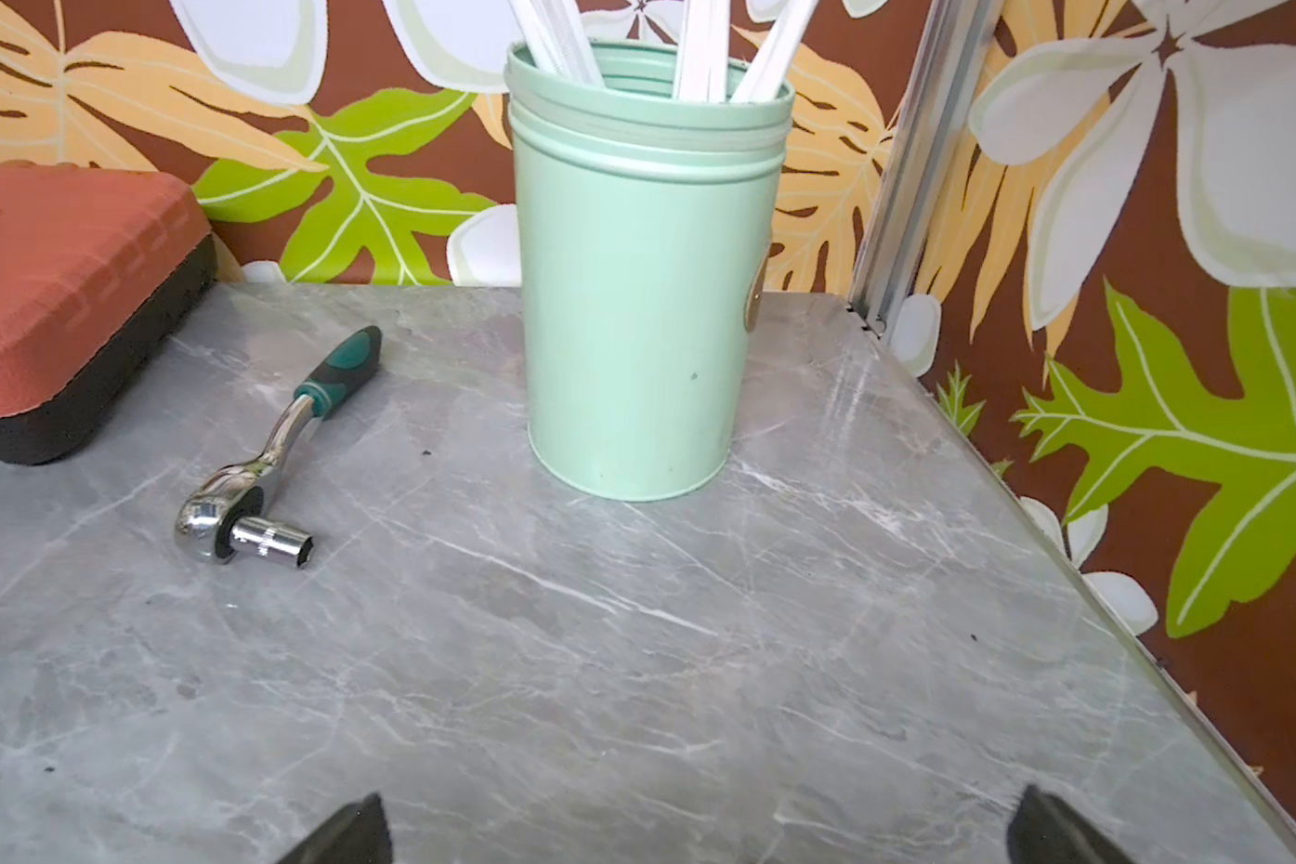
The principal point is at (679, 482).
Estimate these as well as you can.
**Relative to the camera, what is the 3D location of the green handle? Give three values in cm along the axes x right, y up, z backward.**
(-16.6, 5.4, -31.1)

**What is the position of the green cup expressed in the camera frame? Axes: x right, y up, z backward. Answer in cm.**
(-1.2, 9.3, -20.6)

